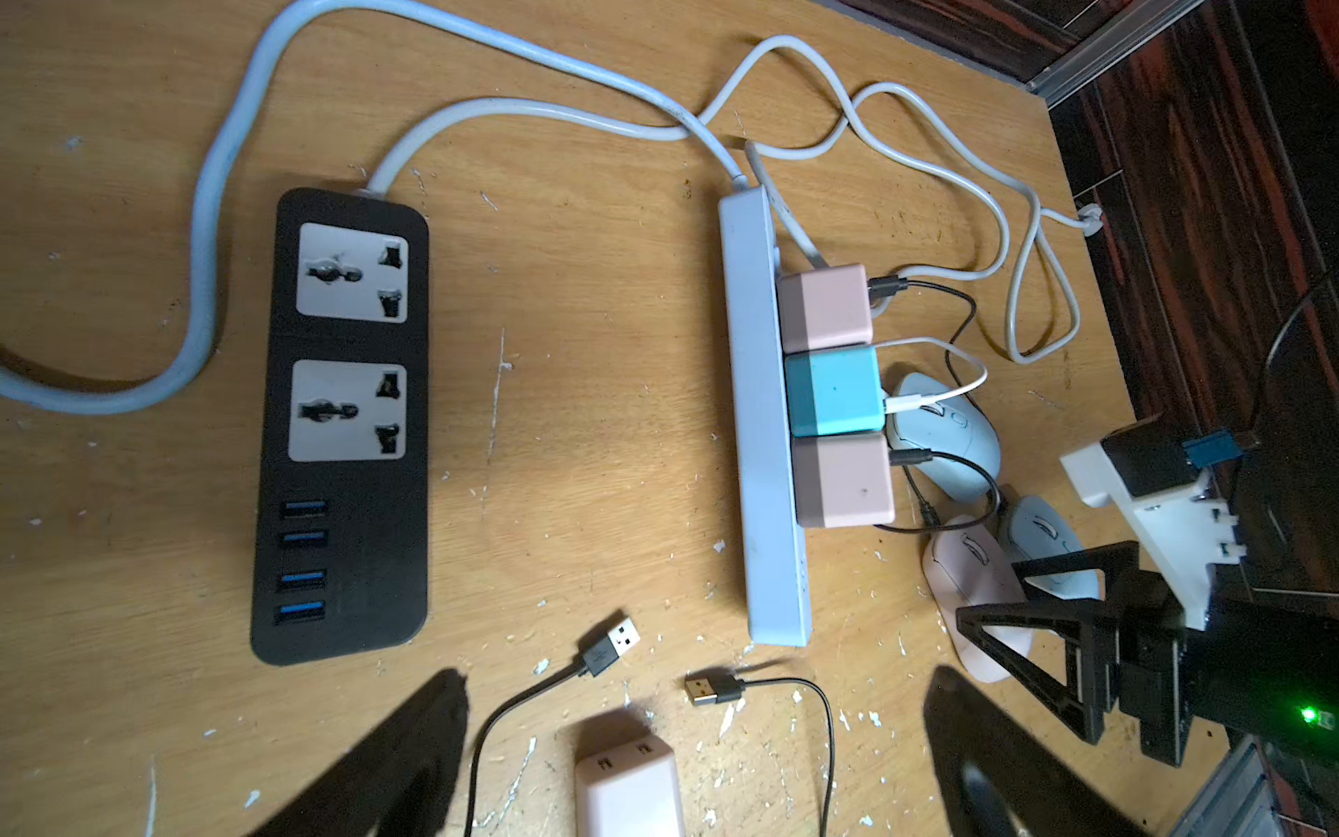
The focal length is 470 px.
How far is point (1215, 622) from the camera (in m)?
0.23
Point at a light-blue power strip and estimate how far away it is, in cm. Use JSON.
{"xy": [774, 536], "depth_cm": 22.2}
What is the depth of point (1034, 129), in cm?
53.1
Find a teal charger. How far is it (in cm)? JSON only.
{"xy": [834, 390], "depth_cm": 22.9}
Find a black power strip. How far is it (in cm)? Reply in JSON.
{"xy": [341, 513], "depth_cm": 15.8}
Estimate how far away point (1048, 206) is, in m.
0.51
